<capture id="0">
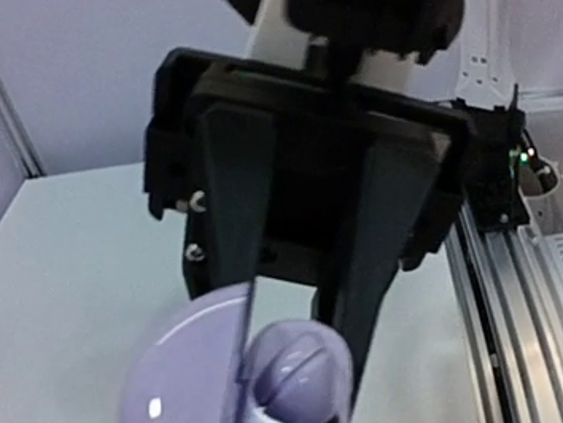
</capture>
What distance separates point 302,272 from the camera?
178 millimeters

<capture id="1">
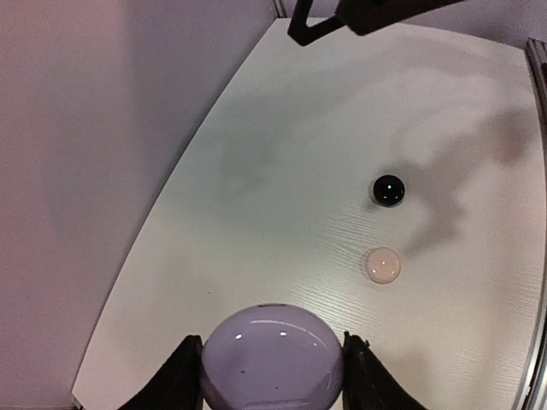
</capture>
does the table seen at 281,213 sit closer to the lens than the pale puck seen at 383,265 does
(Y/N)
N

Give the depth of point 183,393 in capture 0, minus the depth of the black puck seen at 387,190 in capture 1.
-331 millimeters

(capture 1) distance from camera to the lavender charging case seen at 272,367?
77 millimeters

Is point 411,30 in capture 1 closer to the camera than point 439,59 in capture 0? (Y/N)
Y

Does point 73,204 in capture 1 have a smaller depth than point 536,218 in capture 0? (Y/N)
Y

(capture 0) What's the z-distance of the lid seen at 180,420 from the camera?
77 millimeters

